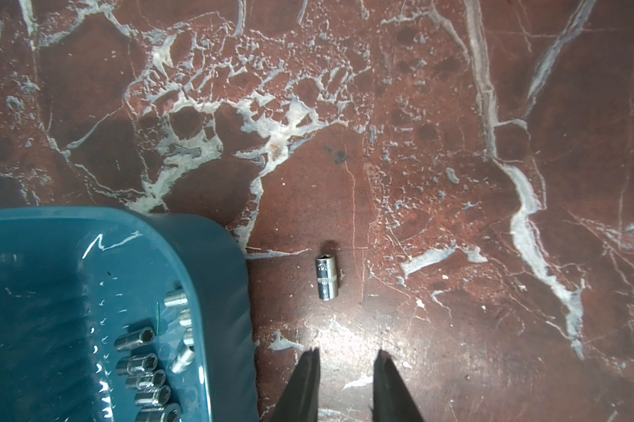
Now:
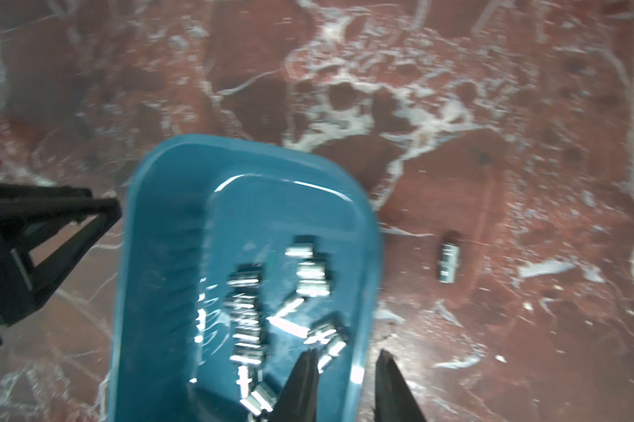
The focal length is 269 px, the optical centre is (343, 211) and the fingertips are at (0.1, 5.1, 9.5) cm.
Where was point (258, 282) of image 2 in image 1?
[145, 341]
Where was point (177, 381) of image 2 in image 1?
out of view
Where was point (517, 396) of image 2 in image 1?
[432, 400]
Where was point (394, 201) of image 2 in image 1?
[264, 222]
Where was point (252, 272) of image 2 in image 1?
[137, 331]
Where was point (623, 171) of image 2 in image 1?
[480, 138]
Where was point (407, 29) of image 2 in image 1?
[232, 35]
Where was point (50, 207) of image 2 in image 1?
out of view
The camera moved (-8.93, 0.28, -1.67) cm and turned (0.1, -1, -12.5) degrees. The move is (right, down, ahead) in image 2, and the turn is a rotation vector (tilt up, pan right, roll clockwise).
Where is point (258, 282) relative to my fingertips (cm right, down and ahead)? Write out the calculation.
Same point in image 1: (145, 341)
Lens distortion: small
Without the rotation = (145, 341) rotated by (-0.1, 1, 12.5) degrees = (129, 295)
Shift in x = 129 - 258 = -129 px
Pixels from centre = 129 - 343 = -214 px
Depth = (focal length · move right - pixels from centre · move ahead) / shift = (269 · (-8.93) - (-214) · (-1.67)) / (-129) = (-2402.17 - 357.38) / (-129) = -2759.55 / (-129) = 21.4 cm
Right of the camera ≈ -6.8 cm
Down from the camera ≈ 5.3 cm
From the fingertips = (right, down, depth) - fingertips = (-6.8, 5.3, 21.4) - (0.1, 5.1, 9.5) = (-6.9, 0.2, 11.9) cm
Would closing now pinch that exact spot? no
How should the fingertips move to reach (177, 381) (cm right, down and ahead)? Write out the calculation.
Same point in image 1: out of view, so can't triangulate
Depth by eye ≈ 23.2 cm
Right of the camera ≈ -14.4 cm
Down from the camera ≈ 13.7 cm
From the fingertips = (right, down, depth) - fingertips = (-14.4, 13.7, 23.2) - (0.1, 5.1, 9.5) = (-14.5, 8.6, 13.7) cm
Would closing now pinch that exact spot? no
